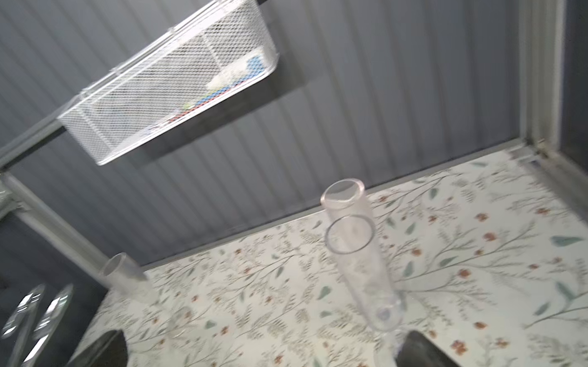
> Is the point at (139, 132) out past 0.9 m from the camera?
no
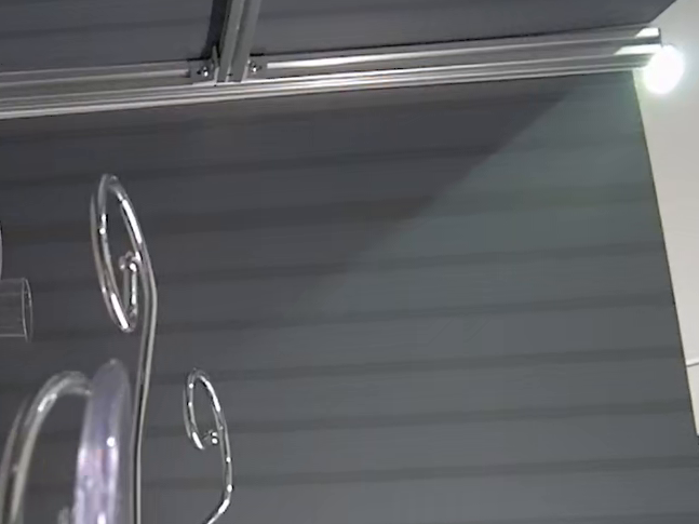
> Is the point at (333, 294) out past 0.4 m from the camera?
yes
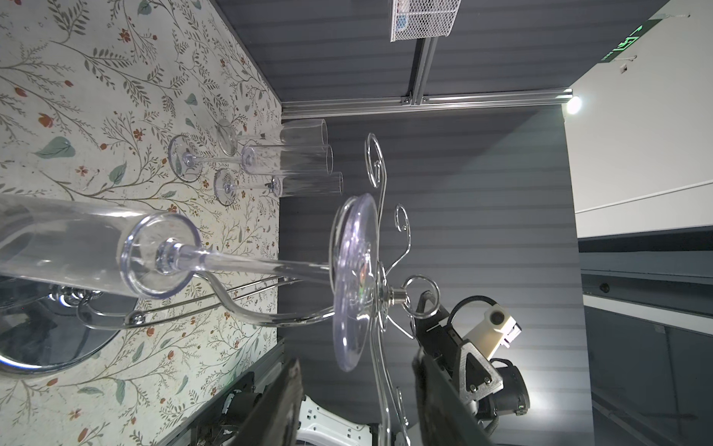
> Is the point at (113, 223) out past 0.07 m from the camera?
yes
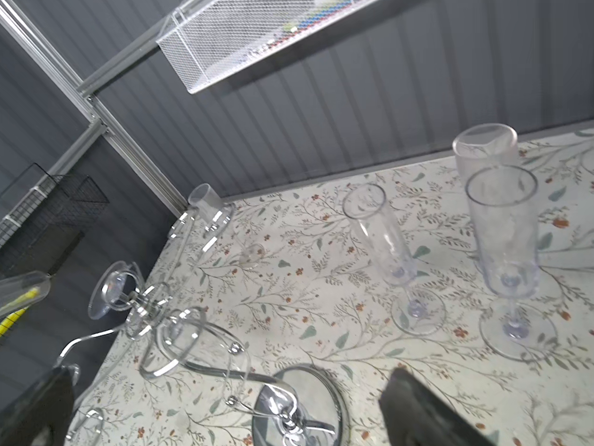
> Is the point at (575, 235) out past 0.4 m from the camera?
yes
